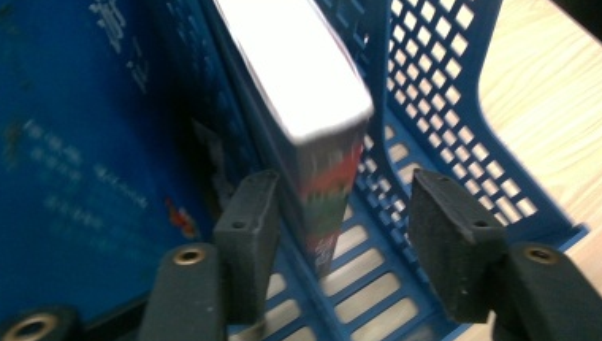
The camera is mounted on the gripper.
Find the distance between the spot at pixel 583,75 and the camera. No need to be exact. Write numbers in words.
three hundred eighty-six millimetres
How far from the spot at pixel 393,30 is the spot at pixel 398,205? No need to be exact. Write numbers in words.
one hundred fifty-two millimetres
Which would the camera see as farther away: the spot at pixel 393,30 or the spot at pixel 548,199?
the spot at pixel 393,30
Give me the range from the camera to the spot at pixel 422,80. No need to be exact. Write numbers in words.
two hundred eighty-seven millimetres
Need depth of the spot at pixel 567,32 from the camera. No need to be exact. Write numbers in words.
four hundred fourteen millimetres
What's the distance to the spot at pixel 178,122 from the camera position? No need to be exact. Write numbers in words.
two hundred forty-one millimetres
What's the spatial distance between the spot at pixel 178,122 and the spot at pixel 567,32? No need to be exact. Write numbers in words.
four hundred seventy-two millimetres
